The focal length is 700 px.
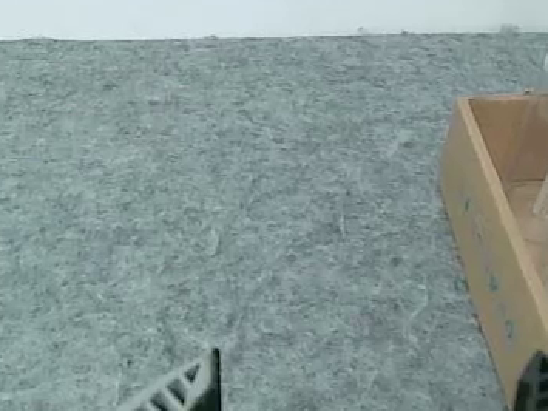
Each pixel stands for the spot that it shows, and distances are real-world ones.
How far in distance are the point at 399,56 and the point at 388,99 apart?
3.8cm

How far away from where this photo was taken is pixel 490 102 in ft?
0.963

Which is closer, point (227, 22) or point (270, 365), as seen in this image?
point (270, 365)

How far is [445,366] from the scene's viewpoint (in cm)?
24.8

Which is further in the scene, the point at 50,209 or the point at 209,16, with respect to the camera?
the point at 209,16

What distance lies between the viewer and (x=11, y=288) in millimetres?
277

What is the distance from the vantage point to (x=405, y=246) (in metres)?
0.284

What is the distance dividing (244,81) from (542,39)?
0.166 meters

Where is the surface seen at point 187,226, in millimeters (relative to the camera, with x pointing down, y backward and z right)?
(9, -297, -37)

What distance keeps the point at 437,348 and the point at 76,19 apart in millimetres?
281

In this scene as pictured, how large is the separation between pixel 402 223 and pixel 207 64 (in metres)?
0.144

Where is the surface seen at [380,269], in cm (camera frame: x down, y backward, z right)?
(2.6, -27.7, 4.3)

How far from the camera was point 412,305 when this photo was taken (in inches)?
10.45

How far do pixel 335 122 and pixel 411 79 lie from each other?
0.052 meters

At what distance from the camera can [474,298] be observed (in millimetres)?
265

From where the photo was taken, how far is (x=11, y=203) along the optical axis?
306 millimetres

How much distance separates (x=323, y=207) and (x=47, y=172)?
0.125m

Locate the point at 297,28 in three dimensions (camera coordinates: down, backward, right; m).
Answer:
(-0.104, -0.419, 0.014)

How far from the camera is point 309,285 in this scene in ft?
0.900

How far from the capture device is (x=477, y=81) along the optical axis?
1.173ft
